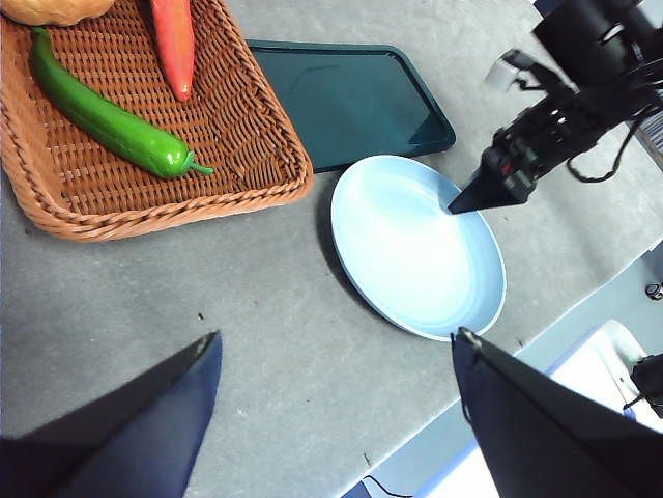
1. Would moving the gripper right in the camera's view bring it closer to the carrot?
no
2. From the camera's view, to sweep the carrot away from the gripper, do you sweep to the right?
no
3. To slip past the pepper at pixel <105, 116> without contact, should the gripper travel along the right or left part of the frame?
right
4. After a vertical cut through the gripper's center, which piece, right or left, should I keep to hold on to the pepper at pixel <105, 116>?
left
